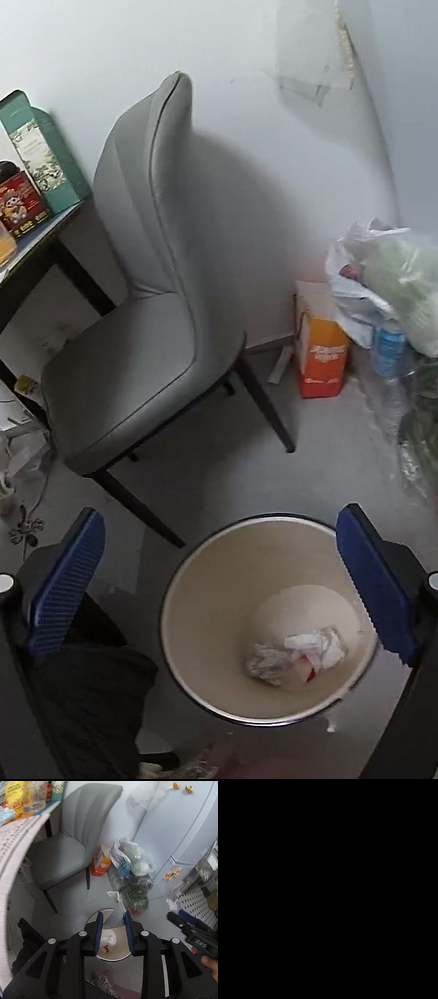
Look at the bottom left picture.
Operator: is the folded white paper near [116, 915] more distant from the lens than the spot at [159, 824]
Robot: No.
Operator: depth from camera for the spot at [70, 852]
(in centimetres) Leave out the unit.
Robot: 63.1
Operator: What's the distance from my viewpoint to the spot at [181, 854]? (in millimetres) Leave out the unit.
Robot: 556
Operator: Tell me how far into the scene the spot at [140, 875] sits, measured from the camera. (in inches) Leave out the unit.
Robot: 30.9
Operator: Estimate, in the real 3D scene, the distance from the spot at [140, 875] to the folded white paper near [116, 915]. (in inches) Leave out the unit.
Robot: 28.0
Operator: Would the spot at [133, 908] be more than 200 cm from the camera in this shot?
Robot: No.
